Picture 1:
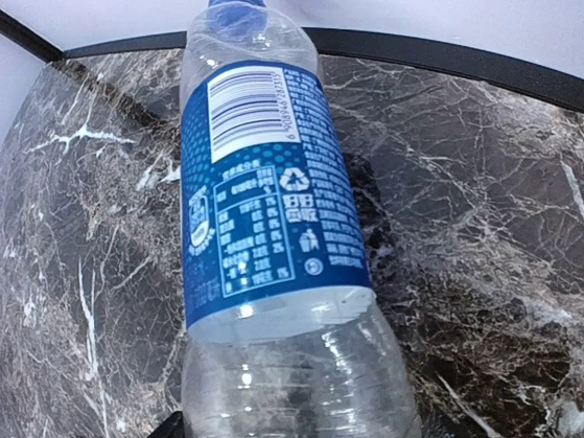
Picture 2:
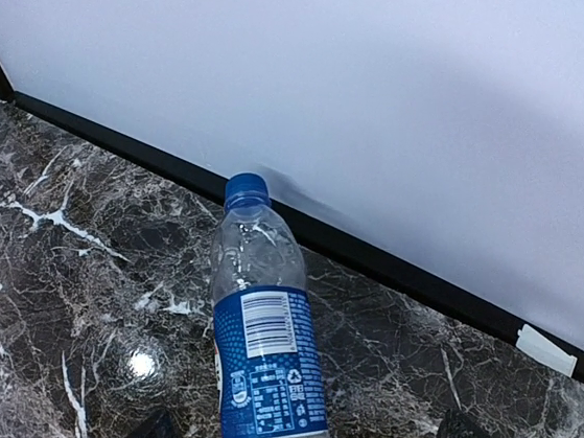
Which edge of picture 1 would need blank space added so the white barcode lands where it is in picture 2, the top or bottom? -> Top.
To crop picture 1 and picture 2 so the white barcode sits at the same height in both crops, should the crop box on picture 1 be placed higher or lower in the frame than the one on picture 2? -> Higher.
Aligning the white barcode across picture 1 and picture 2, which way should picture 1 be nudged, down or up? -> Down.
